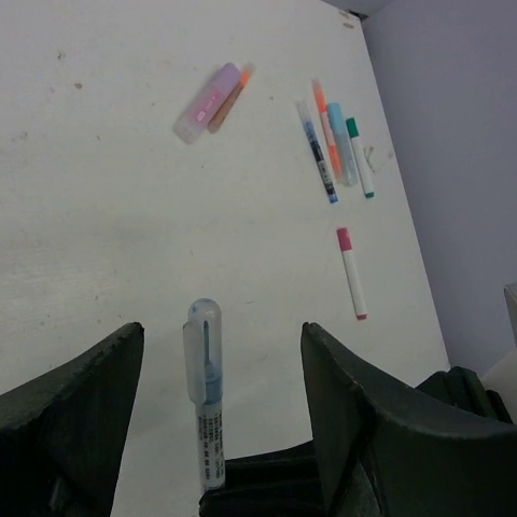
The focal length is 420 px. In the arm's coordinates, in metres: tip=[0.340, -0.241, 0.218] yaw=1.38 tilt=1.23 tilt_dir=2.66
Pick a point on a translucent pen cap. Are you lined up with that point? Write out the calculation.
Translucent pen cap: at (203, 344)
Where the gripper would land if lowered vertically: (217, 332)
Gap right in the image ≈ -0.005 m
Gap up in the image ≈ -0.004 m
Image right, in the arm's axes = (cos(yaw), sin(yaw)) = (cos(1.38), sin(1.38)) = (0.190, 0.982)
Image up, in the arm's axes = (-sin(yaw), cos(yaw)) = (-0.982, 0.190)
Move = gap right × image right + gap up × image up = -0.005 × (0.190, 0.982) + (-0.004) × (-0.982, 0.190) = (0.003, -0.006) m
New position = tip + move = (0.340, -0.241) + (0.003, -0.006) = (0.343, -0.247) m
Distance to move = √(0.003² + (-0.006)²) = 0.007 m
Lined up (within 0.02 m)? 0.007 < 0.02, so yes
